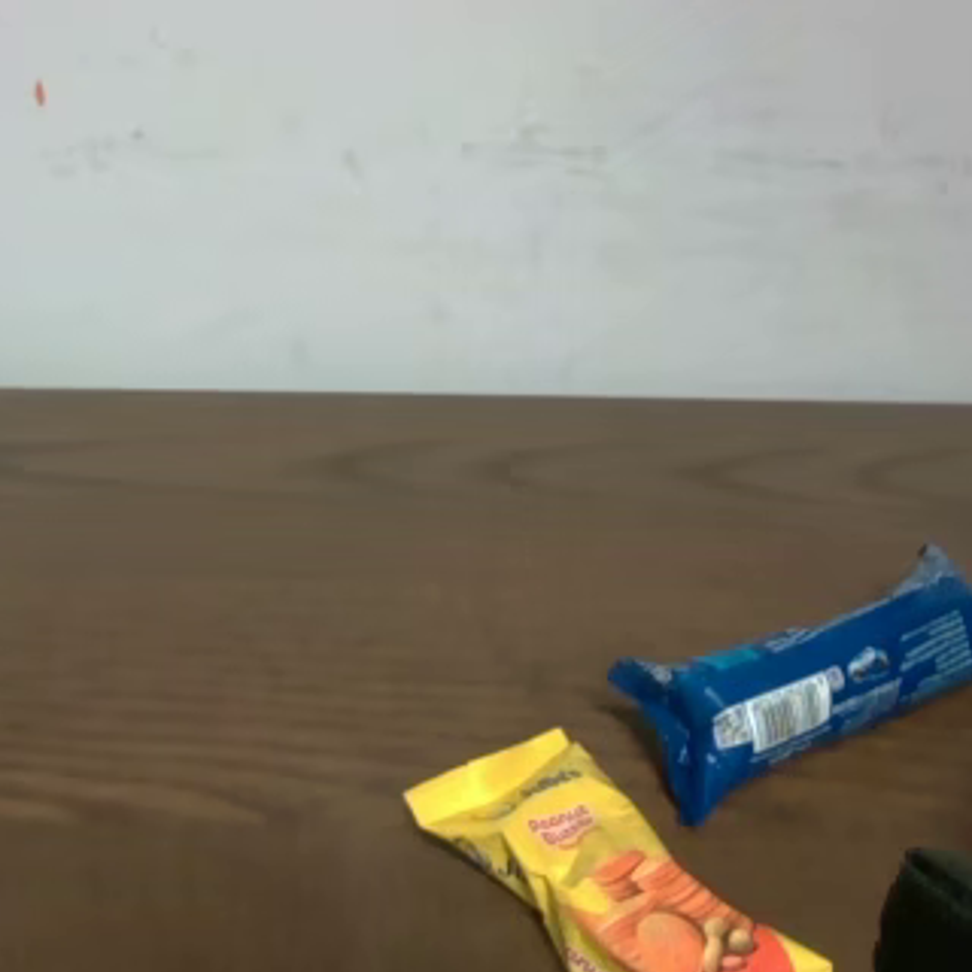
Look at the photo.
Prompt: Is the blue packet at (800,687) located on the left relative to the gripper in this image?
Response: No

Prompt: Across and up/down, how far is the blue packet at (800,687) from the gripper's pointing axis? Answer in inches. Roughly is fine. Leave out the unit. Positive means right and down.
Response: [5, 4]

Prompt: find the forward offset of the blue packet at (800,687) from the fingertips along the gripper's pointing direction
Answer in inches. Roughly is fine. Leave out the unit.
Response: 8

